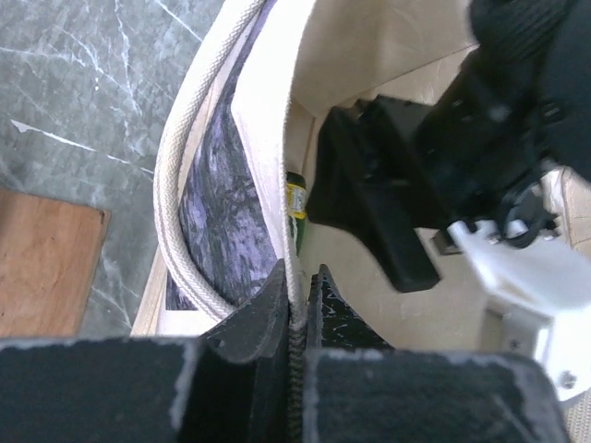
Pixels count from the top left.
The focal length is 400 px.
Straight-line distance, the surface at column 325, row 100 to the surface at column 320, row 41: 7.8 centimeters.
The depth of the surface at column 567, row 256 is 16.1 centimeters.
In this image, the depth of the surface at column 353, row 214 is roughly 20.2 centimeters.
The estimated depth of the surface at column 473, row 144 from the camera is 15.2 centimeters.
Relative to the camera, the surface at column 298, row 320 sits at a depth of 9.2 centimeters.
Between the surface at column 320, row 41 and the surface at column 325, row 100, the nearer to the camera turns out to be the surface at column 320, row 41.
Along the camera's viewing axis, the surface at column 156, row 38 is 48.2 centimeters out.
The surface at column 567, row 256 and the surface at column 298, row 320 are 13.4 centimeters apart.
